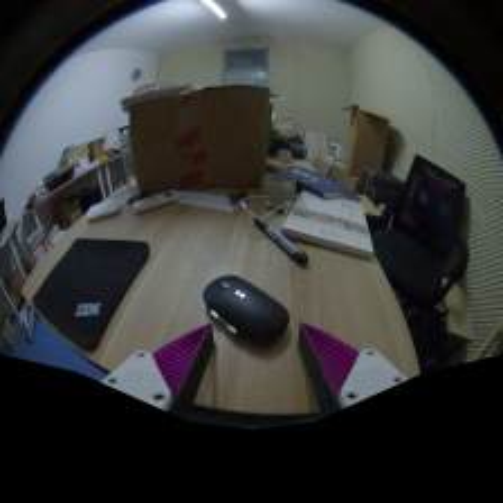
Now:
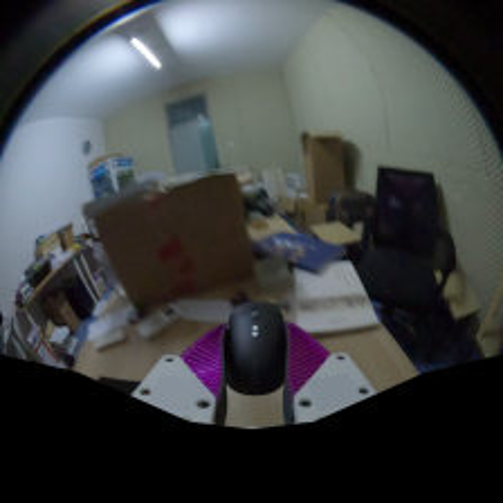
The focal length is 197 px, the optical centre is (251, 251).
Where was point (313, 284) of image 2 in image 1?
[315, 202]
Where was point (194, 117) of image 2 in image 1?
[252, 67]
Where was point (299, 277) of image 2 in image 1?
[304, 195]
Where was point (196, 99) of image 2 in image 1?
[257, 52]
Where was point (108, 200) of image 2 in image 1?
[146, 95]
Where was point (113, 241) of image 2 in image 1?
[140, 125]
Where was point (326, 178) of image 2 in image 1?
[366, 153]
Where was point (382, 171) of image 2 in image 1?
[419, 159]
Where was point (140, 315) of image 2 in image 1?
[140, 196]
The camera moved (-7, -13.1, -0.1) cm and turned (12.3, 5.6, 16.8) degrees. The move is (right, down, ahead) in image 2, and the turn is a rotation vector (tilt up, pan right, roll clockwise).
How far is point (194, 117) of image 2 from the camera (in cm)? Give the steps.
Same point in image 1: (252, 67)
Lens distortion: too large to triangulate
Estimated depth: about 288.3 cm
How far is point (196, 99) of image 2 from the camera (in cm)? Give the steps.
Same point in image 1: (257, 52)
Lens distortion: too large to triangulate
Estimated depth: about 272.9 cm
